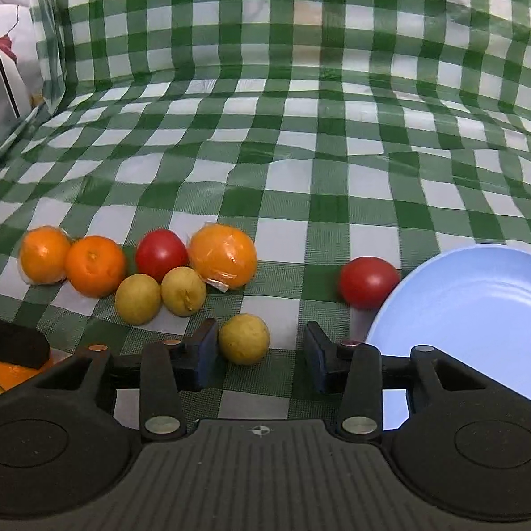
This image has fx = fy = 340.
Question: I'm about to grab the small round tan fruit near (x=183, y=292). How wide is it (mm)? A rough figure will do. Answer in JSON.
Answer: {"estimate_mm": 24}

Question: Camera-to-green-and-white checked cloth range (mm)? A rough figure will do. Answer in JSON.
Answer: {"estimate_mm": 305}

